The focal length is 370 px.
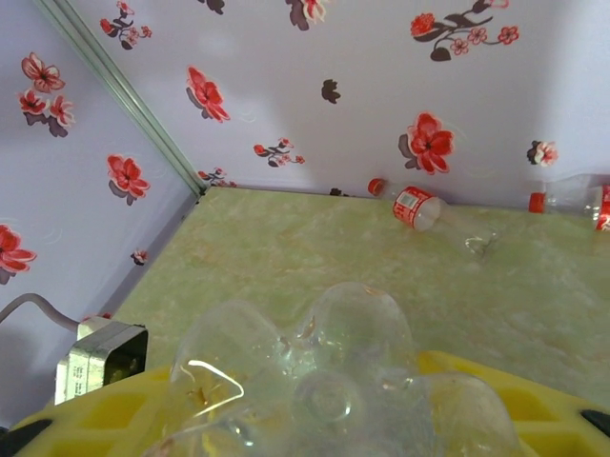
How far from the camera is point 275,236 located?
738 millimetres

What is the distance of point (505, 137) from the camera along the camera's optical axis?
0.52 m

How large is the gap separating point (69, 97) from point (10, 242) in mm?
292

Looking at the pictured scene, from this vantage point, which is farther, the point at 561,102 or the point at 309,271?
the point at 309,271

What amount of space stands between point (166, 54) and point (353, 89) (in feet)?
1.18

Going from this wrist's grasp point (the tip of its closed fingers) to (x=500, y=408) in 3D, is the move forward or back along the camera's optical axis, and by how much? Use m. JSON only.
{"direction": "back", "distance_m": 0.030}

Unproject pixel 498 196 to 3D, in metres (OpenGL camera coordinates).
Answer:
(0.311, 0.053, -0.600)

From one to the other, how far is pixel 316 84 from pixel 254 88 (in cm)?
12.3

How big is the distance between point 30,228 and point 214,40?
1.584ft

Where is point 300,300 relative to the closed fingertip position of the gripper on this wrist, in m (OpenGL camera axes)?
(-0.013, -0.082, -0.525)

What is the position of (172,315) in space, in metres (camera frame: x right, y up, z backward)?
(-0.254, -0.163, -0.699)

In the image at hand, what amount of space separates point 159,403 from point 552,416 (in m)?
0.07

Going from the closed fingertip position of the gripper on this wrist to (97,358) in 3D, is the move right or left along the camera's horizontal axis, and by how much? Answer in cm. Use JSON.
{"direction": "left", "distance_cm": 11.5}

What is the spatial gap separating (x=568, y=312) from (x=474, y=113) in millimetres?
286

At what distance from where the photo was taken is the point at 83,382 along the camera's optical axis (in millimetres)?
198

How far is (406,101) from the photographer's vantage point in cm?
54.1

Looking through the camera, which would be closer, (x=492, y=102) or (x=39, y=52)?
(x=492, y=102)

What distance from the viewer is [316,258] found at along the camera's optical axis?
0.66 metres

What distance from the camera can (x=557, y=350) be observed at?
1.437ft

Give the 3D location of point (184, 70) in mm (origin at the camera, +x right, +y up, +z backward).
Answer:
(-229, 294, -685)

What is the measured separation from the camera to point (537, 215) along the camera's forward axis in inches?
22.07

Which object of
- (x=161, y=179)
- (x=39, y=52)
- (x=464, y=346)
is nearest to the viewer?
(x=464, y=346)

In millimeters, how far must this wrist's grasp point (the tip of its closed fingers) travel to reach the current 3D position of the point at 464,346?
450

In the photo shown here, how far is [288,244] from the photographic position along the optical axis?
2.336ft

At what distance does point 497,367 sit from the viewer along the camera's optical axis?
0.45m

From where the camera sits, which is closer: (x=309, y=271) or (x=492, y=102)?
(x=492, y=102)

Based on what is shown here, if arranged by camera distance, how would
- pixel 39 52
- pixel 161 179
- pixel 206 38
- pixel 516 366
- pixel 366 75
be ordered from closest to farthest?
pixel 516 366, pixel 366 75, pixel 206 38, pixel 39 52, pixel 161 179
